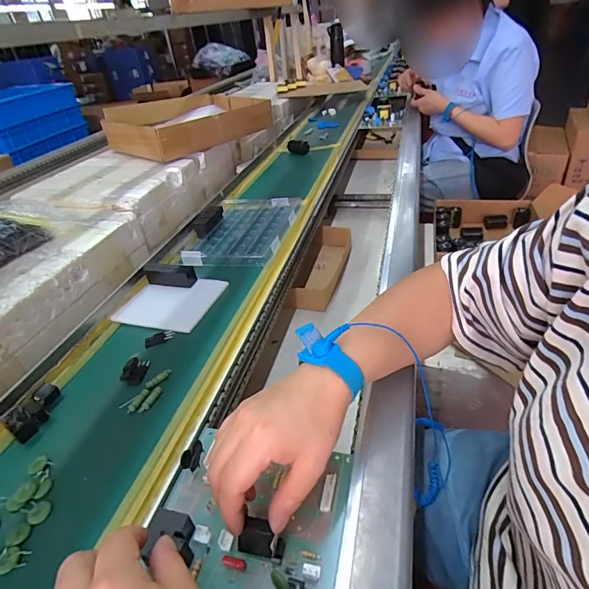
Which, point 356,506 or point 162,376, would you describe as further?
point 162,376

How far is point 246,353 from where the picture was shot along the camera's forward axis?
467mm

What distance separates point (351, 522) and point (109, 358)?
331mm

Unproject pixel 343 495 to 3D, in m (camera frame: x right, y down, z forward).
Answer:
(0.039, 0.159, 0.319)

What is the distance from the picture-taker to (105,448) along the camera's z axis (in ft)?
1.218

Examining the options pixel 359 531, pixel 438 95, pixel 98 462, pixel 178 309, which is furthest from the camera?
pixel 438 95

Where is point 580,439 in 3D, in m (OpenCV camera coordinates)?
(0.160, 0.081, 0.221)

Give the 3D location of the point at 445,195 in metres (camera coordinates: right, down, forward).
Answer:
(0.472, -0.311, 1.212)

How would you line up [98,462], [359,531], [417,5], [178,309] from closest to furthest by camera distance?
[359,531]
[98,462]
[178,309]
[417,5]

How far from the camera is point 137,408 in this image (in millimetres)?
397

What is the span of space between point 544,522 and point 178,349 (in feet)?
1.208

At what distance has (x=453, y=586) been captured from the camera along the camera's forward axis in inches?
17.47

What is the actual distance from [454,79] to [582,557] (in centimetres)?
126.9

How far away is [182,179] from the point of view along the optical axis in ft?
2.735

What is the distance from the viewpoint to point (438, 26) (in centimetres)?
111.2

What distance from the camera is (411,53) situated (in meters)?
1.145

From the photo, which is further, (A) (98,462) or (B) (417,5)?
(B) (417,5)

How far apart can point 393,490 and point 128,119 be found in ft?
3.421

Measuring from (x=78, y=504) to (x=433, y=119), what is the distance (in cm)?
131.4

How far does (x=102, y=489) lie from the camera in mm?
340

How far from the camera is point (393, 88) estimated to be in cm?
154.9

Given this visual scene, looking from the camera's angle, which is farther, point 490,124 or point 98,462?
point 490,124

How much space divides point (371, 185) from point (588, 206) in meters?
0.840
